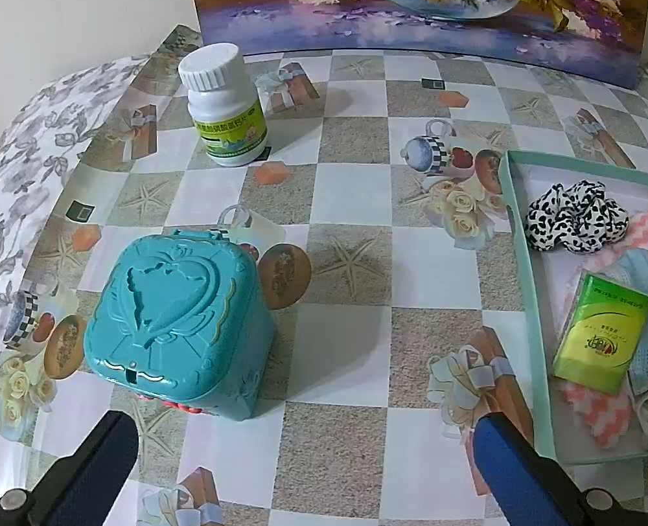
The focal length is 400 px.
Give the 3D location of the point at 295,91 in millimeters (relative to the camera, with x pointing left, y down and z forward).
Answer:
(28, -187, 402)

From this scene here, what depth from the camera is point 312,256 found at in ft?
0.933

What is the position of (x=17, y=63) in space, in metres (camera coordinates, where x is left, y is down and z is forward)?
(0.581, -0.412, 0.530)

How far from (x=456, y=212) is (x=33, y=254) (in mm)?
357

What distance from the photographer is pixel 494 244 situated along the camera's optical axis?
0.276m

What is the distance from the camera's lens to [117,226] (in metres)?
0.317

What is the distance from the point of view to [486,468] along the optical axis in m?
0.095

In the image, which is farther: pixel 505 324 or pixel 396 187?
pixel 396 187

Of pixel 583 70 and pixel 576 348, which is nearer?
pixel 576 348

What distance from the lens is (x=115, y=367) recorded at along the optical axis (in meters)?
0.158

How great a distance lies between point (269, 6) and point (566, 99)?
1.195ft

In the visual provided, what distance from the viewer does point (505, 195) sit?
0.943ft

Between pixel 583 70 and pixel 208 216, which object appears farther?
pixel 583 70

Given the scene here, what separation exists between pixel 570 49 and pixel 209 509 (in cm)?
60.6

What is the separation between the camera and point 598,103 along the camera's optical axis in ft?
1.203

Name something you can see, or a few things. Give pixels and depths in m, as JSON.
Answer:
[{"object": "white pill bottle", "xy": [224, 106], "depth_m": 0.287}, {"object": "teal plastic box", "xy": [175, 330], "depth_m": 0.164}]

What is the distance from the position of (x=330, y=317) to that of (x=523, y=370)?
131 mm

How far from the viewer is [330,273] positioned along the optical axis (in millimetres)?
275
